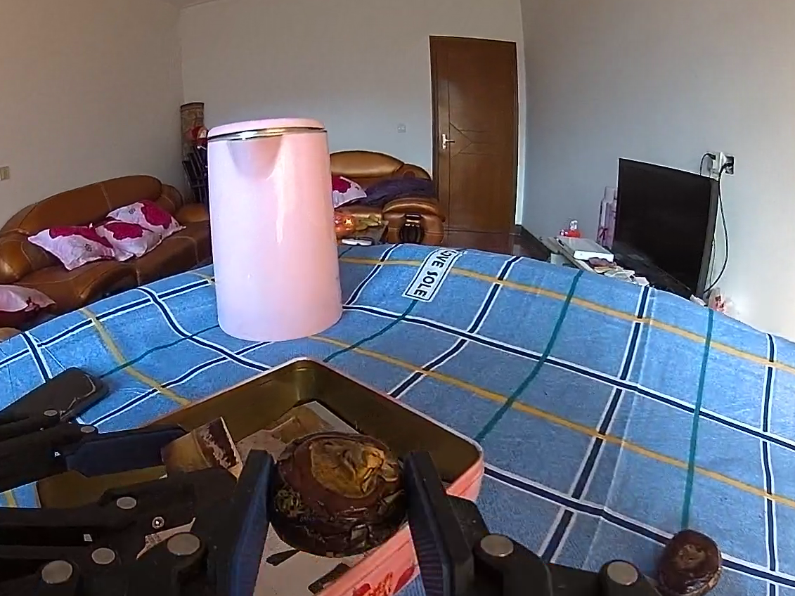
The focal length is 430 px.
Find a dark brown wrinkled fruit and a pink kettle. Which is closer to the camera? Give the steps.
Dark brown wrinkled fruit: pixel (336, 489), depth ~ 10.4 cm
Pink kettle: pixel (269, 169), depth ~ 35.9 cm
Comparison: 10.4 < 35.9
Closer to the camera: dark brown wrinkled fruit
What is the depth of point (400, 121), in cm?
380.2
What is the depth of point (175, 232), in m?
2.84
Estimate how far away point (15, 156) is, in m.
2.04
